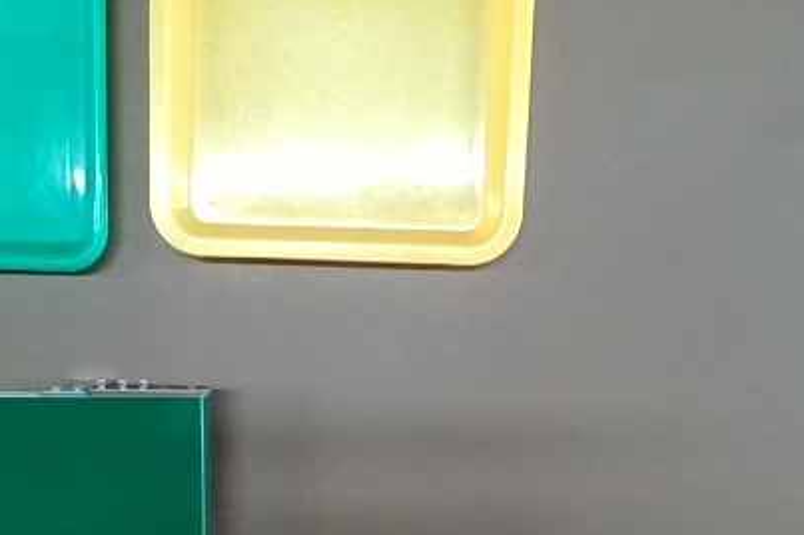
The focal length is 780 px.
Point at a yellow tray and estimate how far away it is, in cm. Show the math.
Location: (344, 38)
Edges: (152, 81), (527, 81)
Size in the image = 527 - 152 = 375 px
True size ~ 26.2 cm
Depth = focal length * true size / size in the image = 780 * 26.2 / 375 = 54.5 cm
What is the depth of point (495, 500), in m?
0.601
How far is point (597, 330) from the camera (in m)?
0.584
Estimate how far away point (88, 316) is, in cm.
58.3
